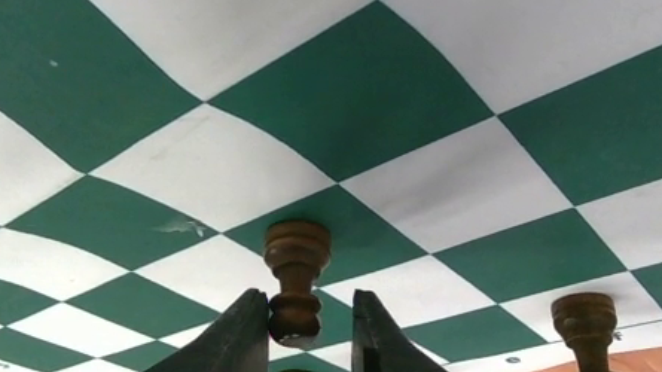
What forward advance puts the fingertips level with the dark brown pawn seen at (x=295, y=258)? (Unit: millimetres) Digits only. 8
